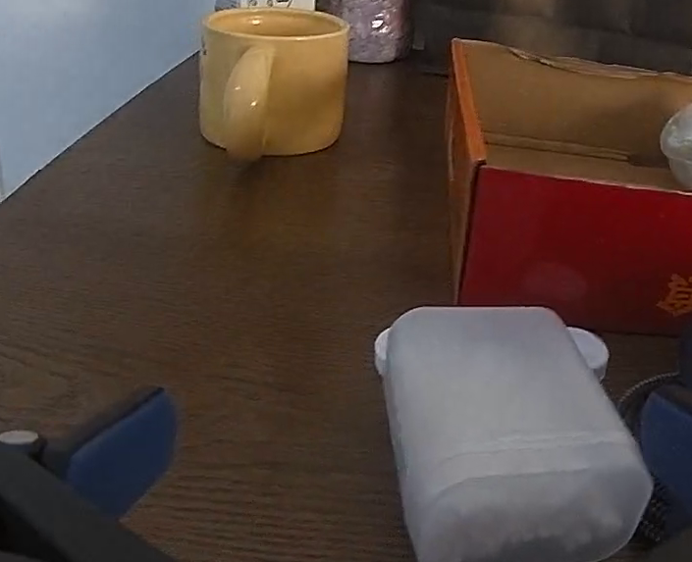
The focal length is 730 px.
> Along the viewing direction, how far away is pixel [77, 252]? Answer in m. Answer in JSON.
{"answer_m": 0.338}
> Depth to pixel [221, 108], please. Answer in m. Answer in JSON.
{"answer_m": 0.432}
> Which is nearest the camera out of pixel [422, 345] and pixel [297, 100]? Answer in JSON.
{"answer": "pixel [422, 345]"}
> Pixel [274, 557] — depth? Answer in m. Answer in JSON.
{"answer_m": 0.201}
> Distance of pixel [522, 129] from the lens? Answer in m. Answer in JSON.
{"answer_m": 0.488}
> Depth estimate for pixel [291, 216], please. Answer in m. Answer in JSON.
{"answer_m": 0.387}
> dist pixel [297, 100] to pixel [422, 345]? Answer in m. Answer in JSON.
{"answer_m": 0.250}
